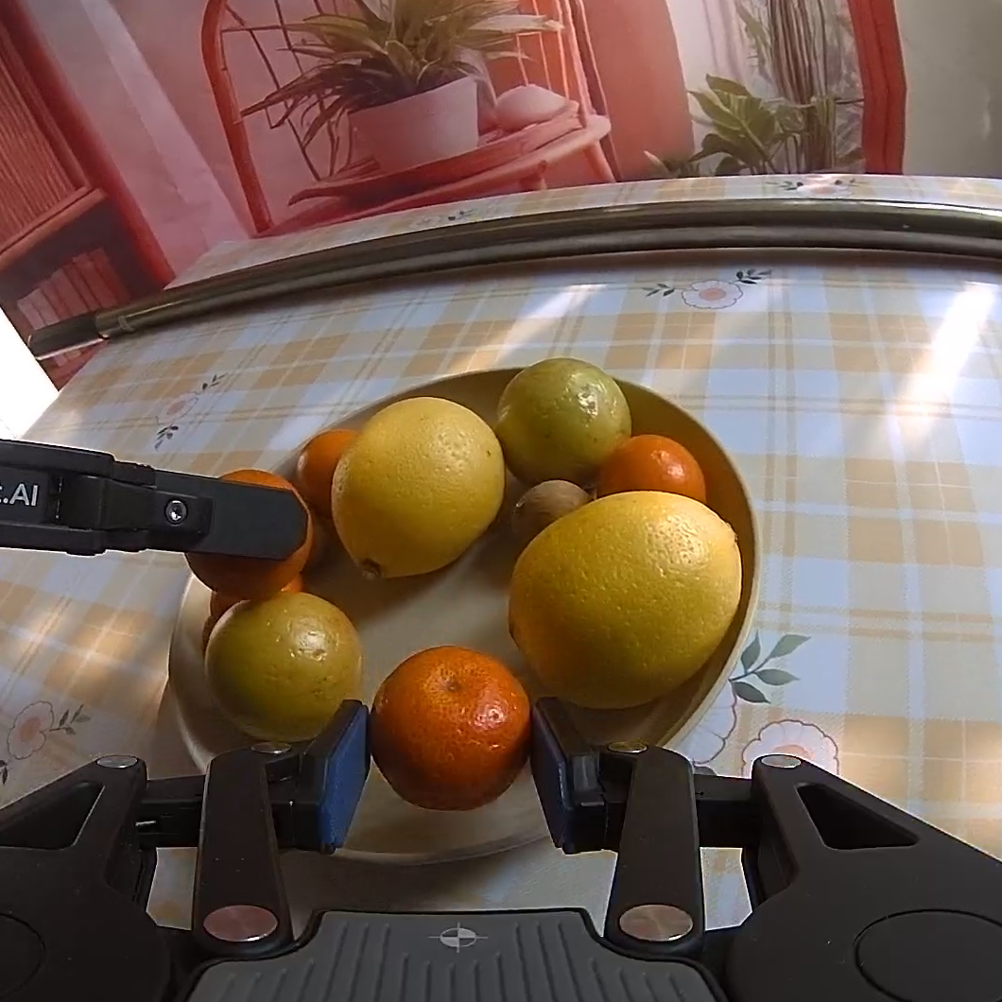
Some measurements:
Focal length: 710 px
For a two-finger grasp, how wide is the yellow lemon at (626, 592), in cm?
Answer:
~6.2cm
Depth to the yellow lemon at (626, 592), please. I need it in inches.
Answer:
~6.3in
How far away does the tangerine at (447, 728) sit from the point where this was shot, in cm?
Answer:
~12.4cm
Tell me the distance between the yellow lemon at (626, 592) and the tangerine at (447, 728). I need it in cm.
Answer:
~5.9cm
